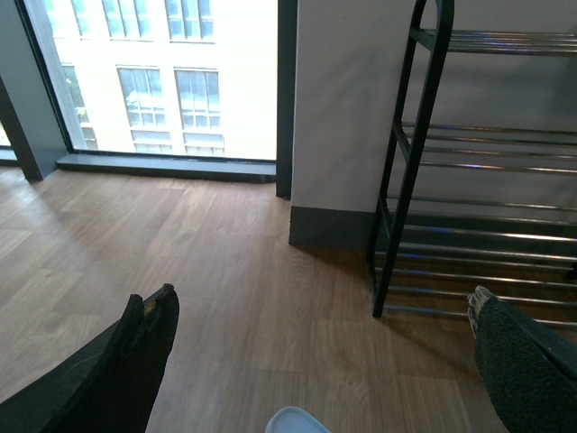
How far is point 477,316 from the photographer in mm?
92

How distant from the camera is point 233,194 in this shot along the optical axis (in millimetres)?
1181

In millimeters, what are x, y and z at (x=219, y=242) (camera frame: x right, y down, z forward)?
(-181, 54, 951)

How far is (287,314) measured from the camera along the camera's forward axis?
743mm

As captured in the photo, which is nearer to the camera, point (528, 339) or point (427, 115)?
point (528, 339)

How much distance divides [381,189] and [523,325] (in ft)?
2.35

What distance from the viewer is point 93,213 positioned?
1076 mm

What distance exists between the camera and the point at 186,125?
1.31 meters

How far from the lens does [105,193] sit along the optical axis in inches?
46.51

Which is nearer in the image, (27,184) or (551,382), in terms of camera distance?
(551,382)

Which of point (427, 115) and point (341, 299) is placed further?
point (341, 299)

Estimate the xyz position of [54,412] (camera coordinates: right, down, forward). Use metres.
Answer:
(-0.037, 0.030, 0.056)

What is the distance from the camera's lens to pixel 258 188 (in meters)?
1.22

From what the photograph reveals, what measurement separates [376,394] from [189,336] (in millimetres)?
358

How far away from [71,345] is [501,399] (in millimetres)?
775

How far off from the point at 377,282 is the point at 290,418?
0.34m

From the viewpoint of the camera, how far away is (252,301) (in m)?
0.77
